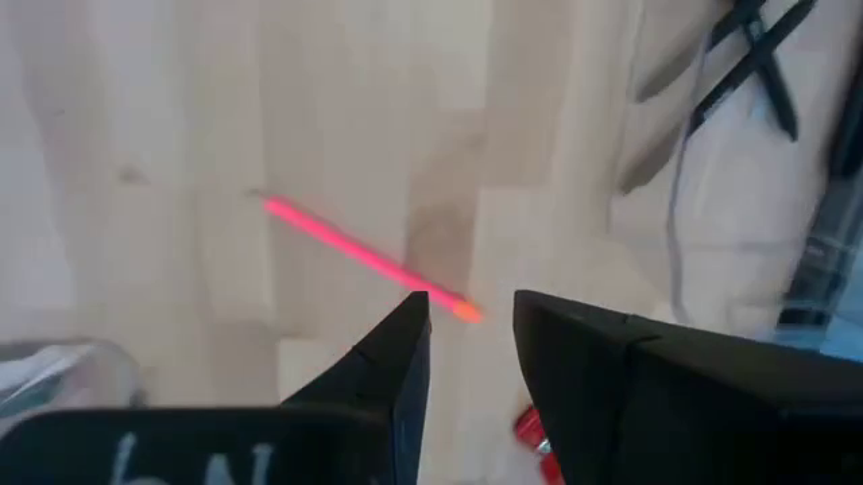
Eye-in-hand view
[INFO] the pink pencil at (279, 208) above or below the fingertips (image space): above
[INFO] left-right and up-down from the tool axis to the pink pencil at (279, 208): 11 cm to the left; 3 cm down
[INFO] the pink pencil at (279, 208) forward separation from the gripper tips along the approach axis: 19 cm
